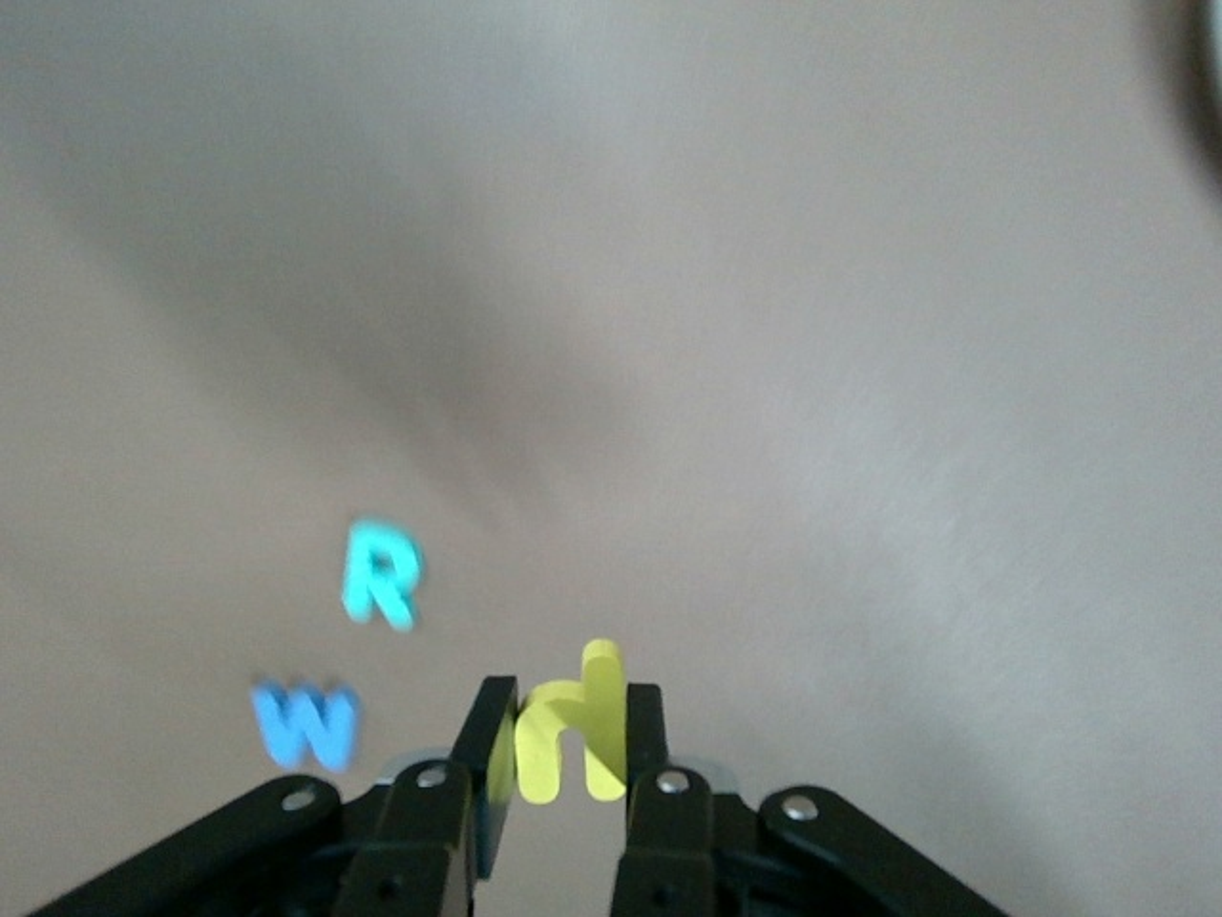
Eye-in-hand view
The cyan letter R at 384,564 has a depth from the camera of 10.7 in.
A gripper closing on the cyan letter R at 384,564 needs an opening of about 1.1 in.
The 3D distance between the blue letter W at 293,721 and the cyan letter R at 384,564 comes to 3.0 in.
